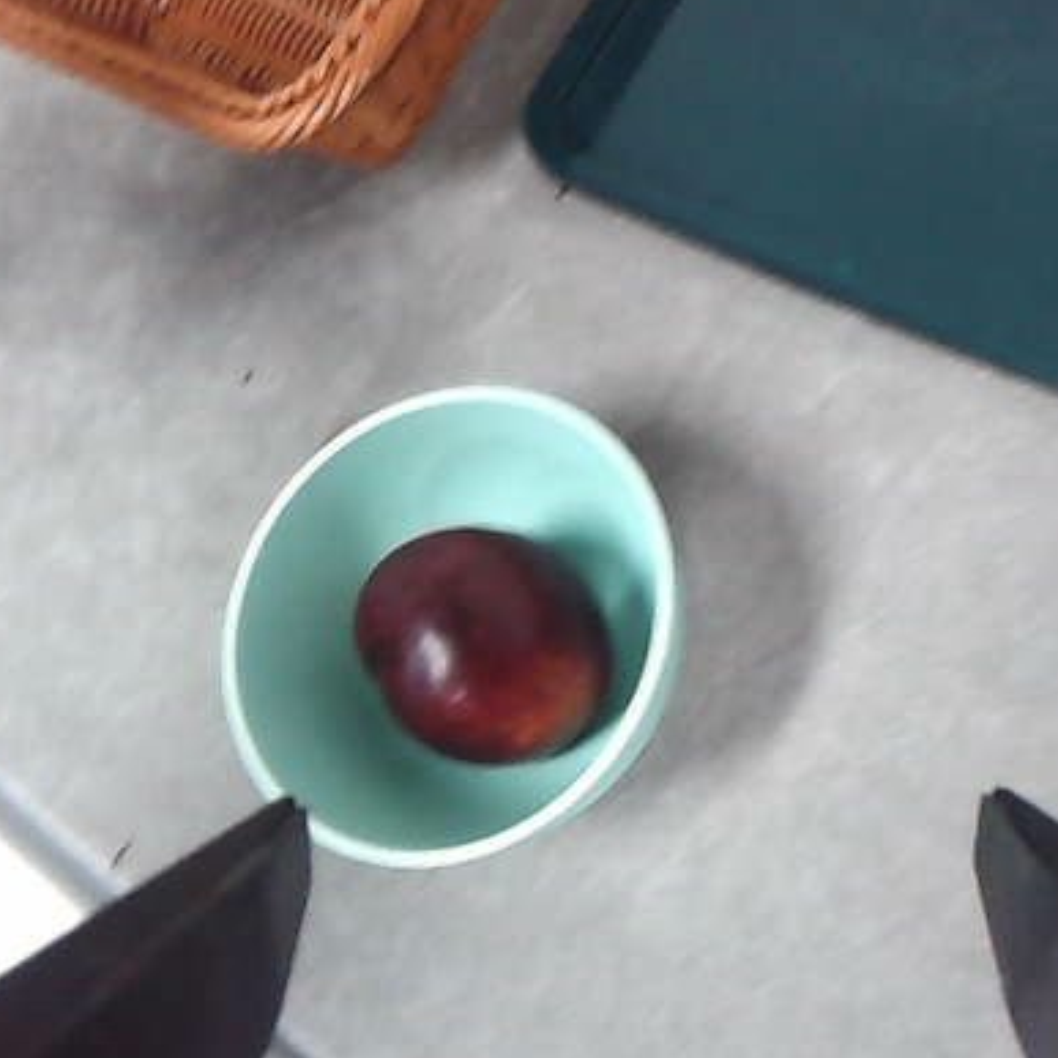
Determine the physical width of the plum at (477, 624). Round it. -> About 6 cm, judging by the image.
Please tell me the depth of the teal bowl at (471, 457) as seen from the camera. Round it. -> It's roughly 32 cm from the lens.
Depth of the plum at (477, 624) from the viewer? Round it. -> It's about 29 cm away.
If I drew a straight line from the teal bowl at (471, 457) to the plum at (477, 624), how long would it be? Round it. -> I get 5 cm.
